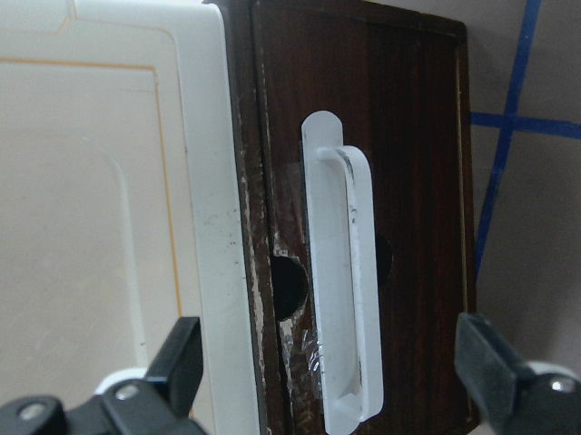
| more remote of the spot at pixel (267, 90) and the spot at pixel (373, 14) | the spot at pixel (373, 14) |
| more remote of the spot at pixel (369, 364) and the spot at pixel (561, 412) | the spot at pixel (369, 364) |
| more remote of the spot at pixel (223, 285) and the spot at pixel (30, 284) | the spot at pixel (223, 285) |
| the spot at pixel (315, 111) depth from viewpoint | 25.1 cm |
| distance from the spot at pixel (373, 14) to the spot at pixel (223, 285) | 19.6 cm |
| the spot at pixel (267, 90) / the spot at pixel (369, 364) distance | 16.4 cm |
